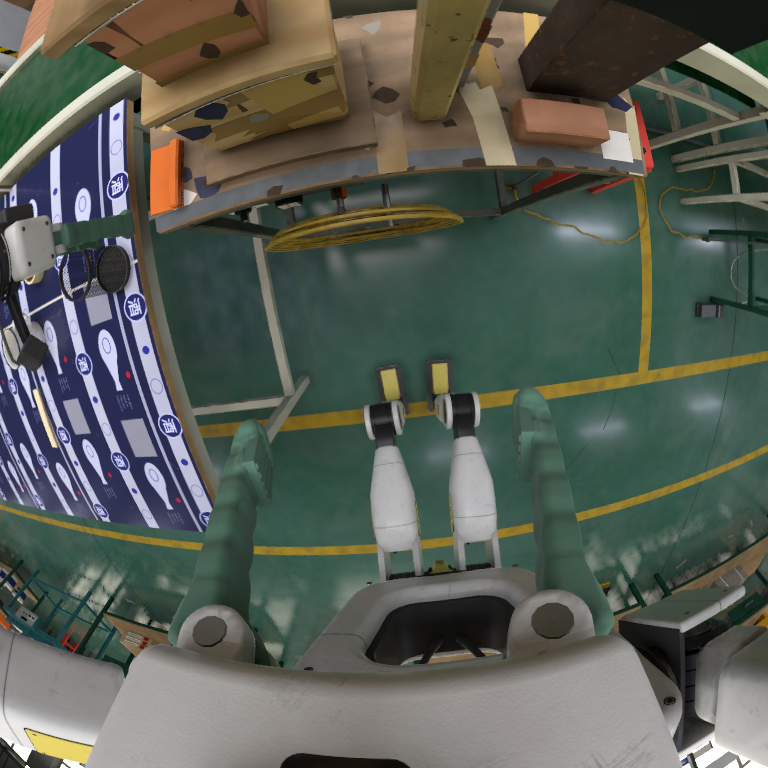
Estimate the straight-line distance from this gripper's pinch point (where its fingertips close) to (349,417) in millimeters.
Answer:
1317

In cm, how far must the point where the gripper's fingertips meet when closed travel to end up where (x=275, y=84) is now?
33.6

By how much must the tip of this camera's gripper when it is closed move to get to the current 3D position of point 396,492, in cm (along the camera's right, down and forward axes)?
(2.6, 22.3, 59.3)

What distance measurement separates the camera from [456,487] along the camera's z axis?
0.763 m

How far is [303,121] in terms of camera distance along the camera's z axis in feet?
1.113

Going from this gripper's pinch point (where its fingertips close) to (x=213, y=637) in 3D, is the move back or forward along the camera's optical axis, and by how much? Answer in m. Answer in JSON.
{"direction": "back", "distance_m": 0.117}

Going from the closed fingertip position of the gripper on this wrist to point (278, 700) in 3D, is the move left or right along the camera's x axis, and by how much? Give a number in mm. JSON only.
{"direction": "left", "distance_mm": 20}

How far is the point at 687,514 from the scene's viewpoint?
169.8cm

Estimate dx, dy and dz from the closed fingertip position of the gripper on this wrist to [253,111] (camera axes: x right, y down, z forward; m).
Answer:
(-0.146, -0.323, 0.106)

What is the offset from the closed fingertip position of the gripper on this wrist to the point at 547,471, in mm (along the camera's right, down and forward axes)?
(53, 5, -68)

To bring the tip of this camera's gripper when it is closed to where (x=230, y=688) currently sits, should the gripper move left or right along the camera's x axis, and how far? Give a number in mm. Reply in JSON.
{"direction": "left", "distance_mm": 29}

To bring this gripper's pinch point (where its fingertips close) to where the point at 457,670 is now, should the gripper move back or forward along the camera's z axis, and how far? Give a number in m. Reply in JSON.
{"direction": "back", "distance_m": 0.132}

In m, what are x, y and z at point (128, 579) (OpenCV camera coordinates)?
(-2.210, 1.691, 2.106)

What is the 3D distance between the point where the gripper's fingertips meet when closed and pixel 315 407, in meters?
1.328

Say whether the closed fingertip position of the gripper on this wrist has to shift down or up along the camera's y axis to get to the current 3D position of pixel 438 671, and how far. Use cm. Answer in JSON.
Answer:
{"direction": "down", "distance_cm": 2.4}

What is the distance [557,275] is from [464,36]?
1.253m

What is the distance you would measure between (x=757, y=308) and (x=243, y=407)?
7.440ft

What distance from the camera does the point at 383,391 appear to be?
1408 mm

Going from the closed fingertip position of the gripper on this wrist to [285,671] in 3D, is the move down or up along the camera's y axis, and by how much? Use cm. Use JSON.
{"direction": "down", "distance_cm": 2.7}

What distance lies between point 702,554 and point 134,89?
4146 mm
